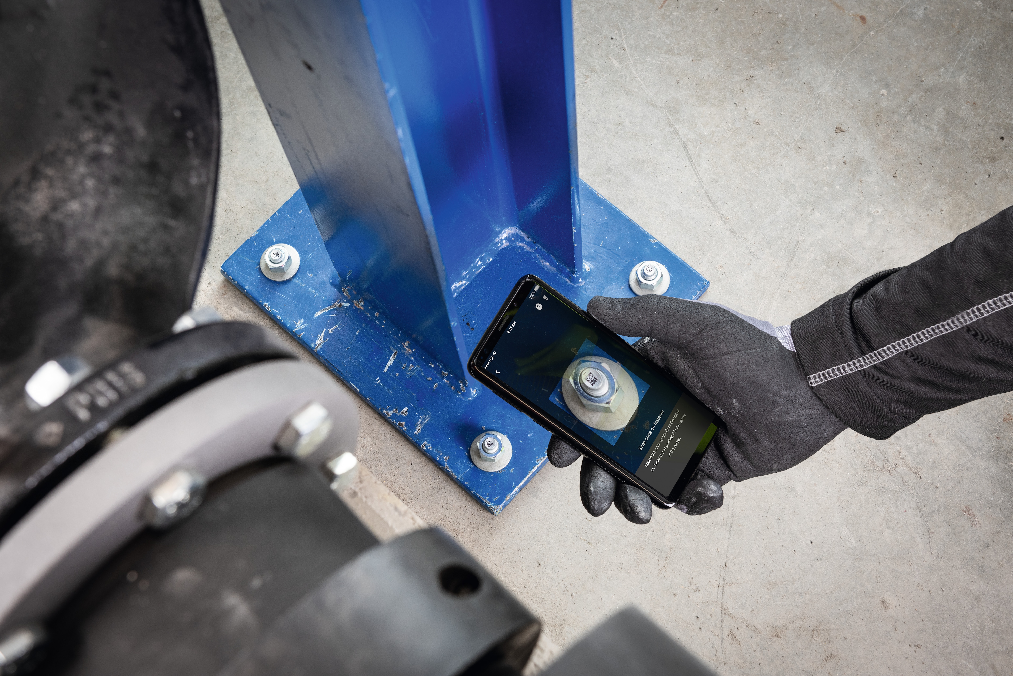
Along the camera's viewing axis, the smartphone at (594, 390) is 54.5 cm out.
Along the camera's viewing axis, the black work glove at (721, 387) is 56.3 cm out.
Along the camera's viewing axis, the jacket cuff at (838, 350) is 54.2 cm out.
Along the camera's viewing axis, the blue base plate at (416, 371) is 64.6 cm out.
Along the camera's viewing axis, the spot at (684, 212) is 75.1 cm out.
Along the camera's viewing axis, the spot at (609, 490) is 57.6 cm out.
